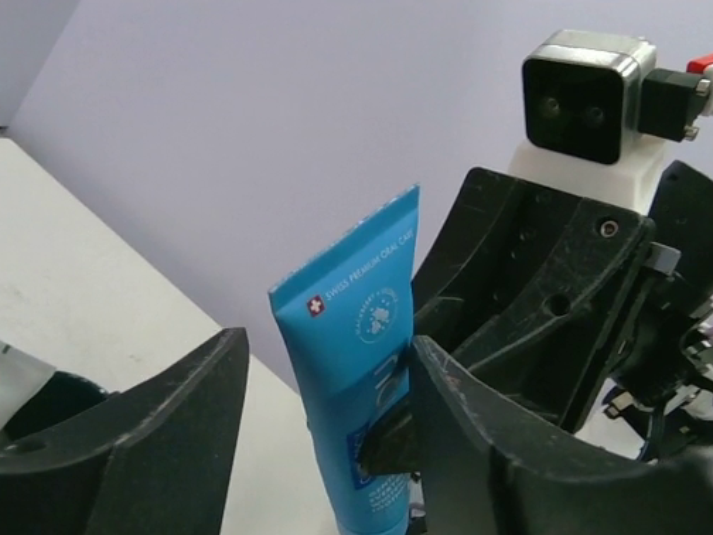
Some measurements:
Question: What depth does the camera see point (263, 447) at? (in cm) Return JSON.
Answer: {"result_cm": 66.1}

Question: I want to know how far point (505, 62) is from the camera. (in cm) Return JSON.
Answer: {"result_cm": 69.6}

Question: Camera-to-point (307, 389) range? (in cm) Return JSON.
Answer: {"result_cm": 13.6}

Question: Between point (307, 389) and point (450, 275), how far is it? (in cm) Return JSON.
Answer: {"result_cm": 8.8}

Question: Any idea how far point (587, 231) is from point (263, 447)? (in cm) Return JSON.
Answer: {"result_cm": 55.7}

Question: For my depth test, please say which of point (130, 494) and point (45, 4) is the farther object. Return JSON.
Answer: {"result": "point (45, 4)"}

